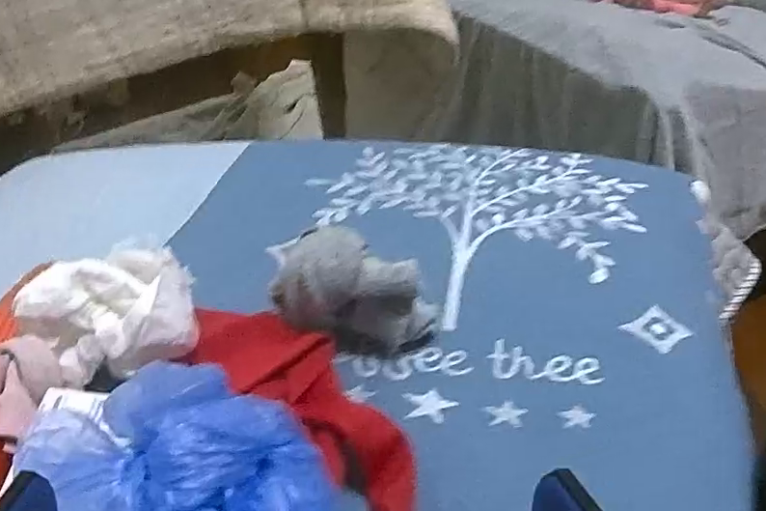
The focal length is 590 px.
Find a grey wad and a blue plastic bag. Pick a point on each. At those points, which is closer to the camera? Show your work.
Grey wad: at (348, 286), depth ≈ 22.8 cm
Blue plastic bag: at (218, 505), depth ≈ 14.0 cm
Depths: 14.0 < 22.8
Closer to the camera: blue plastic bag
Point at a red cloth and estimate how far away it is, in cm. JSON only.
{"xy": [333, 416], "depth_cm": 19.5}
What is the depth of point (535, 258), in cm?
28.4
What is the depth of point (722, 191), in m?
0.703
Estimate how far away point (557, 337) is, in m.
0.237
